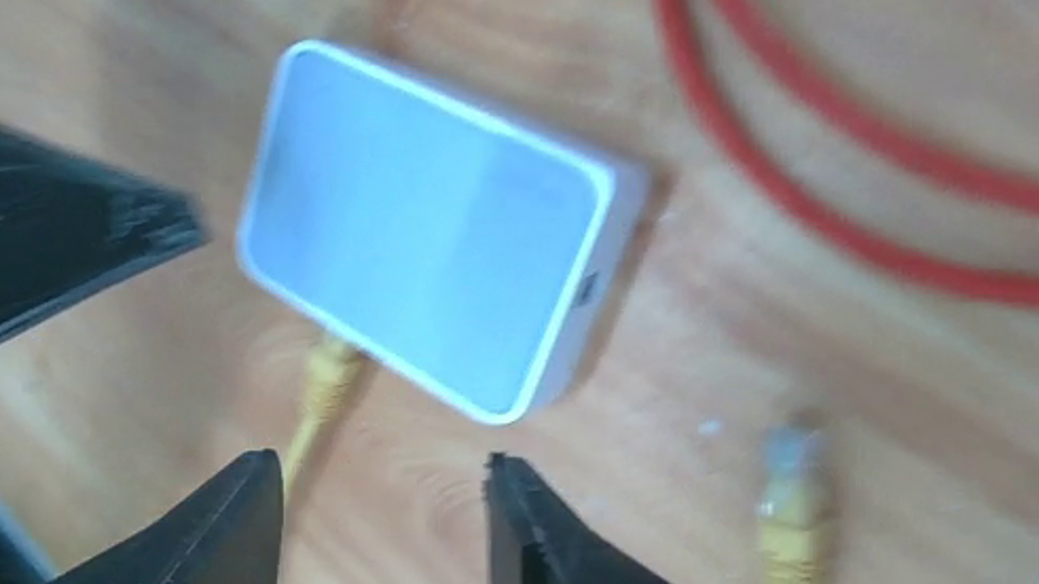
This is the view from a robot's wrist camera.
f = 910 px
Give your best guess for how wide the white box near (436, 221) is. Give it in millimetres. 71 millimetres
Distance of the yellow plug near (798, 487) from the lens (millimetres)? 200 millimetres
